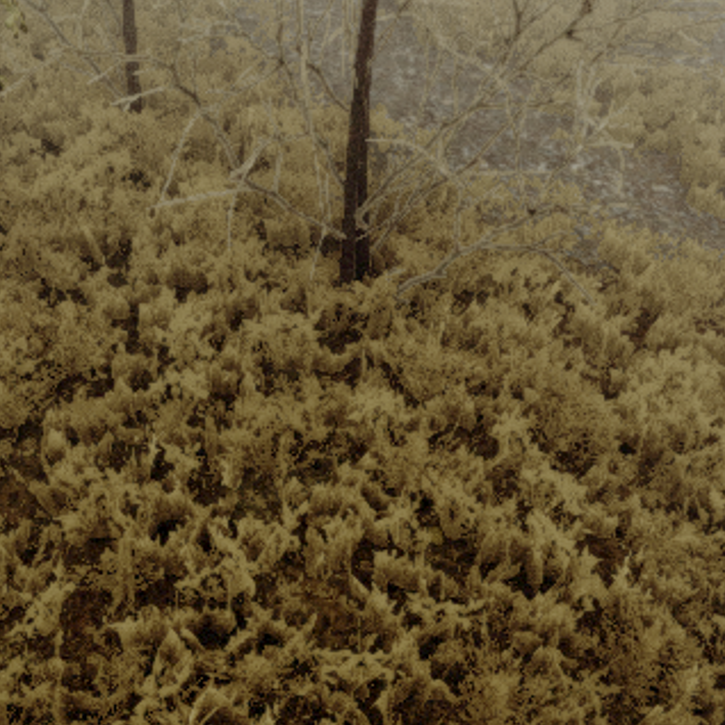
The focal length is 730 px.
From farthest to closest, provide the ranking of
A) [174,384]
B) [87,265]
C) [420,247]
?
[420,247] → [87,265] → [174,384]

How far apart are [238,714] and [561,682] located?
1.92 m

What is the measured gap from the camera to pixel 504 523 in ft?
16.0

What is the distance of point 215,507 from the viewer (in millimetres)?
4990

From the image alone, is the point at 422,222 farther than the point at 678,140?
No

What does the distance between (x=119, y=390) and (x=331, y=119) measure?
4.75 metres

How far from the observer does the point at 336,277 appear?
6.43 m

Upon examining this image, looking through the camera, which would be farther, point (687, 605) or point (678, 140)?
point (678, 140)

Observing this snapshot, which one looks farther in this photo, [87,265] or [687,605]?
[87,265]

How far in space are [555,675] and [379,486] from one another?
1.57 meters

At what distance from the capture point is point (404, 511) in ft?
16.0

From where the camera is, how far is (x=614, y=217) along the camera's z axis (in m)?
8.44

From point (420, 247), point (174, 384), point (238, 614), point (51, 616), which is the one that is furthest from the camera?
point (420, 247)

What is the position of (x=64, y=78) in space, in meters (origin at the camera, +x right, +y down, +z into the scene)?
(-3.58, -3.41, 8.45)

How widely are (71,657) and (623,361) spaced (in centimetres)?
490

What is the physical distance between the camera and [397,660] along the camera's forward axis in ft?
14.1

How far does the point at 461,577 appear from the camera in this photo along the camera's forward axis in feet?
16.6

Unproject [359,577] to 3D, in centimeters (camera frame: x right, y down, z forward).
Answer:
(-3, 142, 496)

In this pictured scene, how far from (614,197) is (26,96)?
700cm

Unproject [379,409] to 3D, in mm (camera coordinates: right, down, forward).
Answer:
(122, 349, 5681)

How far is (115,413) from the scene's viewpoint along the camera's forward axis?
5.41 metres

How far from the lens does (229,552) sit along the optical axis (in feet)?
15.7

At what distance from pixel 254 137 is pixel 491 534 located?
17.0ft
